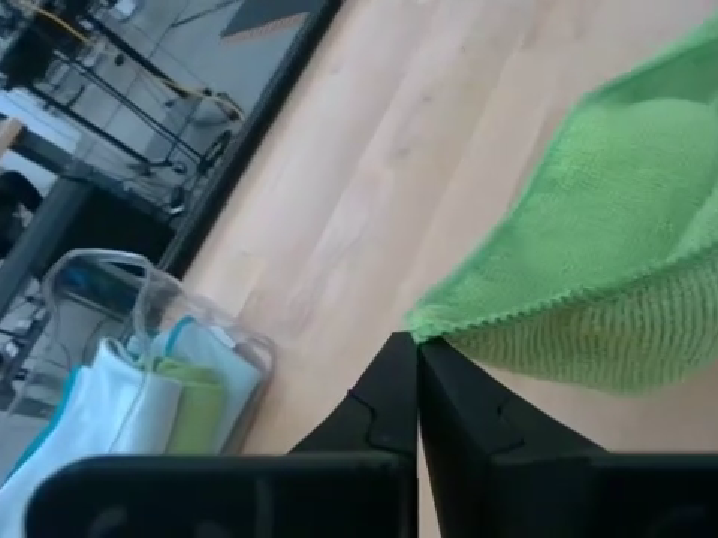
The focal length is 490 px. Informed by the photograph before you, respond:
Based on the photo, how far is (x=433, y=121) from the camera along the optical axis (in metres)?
0.346

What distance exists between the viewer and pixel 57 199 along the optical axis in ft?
7.144

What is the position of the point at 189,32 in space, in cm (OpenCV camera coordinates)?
(-143.4, -200.2, 411.9)

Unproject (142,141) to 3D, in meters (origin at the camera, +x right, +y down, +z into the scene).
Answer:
(-1.434, -0.848, 3.244)

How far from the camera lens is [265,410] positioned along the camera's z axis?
0.317 m

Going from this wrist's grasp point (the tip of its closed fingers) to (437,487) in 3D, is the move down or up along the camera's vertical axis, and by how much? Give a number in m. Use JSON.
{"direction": "down", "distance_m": 0.019}

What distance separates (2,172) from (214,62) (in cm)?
151.1

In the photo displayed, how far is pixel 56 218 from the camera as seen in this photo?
2153 millimetres

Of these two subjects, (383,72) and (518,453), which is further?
(383,72)

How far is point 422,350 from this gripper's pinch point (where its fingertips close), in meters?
0.015

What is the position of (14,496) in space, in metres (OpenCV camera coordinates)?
(-0.206, 0.136, 0.290)

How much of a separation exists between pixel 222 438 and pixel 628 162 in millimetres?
270

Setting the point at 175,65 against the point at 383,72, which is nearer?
the point at 383,72

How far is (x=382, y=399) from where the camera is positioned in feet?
0.237

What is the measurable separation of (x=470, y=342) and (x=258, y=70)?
3.115 m

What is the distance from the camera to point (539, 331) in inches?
4.62

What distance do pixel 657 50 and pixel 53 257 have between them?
7.862 feet

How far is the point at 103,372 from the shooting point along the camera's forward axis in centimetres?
30.7

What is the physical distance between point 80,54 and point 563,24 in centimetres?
313.1

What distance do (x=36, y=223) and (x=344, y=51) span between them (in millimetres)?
2249

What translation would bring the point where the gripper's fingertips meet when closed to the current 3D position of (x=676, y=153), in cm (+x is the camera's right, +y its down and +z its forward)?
(10.7, -6.4, 7.0)

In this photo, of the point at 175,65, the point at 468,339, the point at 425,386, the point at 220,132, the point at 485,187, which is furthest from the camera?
the point at 175,65

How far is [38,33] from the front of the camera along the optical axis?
2.452 meters

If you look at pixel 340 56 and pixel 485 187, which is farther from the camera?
pixel 340 56

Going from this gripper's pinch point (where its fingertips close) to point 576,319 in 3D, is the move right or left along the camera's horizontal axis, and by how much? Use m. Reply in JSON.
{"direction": "right", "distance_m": 0.041}

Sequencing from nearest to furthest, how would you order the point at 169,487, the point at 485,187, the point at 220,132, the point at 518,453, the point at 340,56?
the point at 169,487 < the point at 518,453 < the point at 485,187 < the point at 340,56 < the point at 220,132

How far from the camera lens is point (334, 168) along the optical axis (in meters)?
0.397
